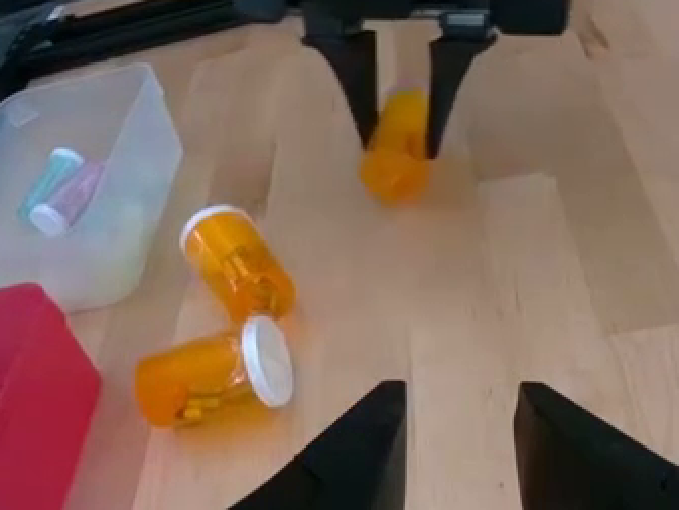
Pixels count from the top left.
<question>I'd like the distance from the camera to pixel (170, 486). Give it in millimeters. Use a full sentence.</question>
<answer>The distance from the camera to pixel (170, 486) comes out to 324 mm.</answer>
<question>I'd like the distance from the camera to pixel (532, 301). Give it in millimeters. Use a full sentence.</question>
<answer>The distance from the camera to pixel (532, 301) comes out to 339 mm.</answer>
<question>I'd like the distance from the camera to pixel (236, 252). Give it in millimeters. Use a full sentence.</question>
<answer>The distance from the camera to pixel (236, 252) comes out to 384 mm.</answer>
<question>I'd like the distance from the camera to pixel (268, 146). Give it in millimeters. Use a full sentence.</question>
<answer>The distance from the camera to pixel (268, 146) comes out to 523 mm.</answer>
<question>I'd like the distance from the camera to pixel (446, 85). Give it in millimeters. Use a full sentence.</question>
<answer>The distance from the camera to pixel (446, 85) comes out to 371 mm.</answer>
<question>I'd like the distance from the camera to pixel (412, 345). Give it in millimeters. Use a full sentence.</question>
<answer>The distance from the camera to pixel (412, 345) comes out to 342 mm.</answer>
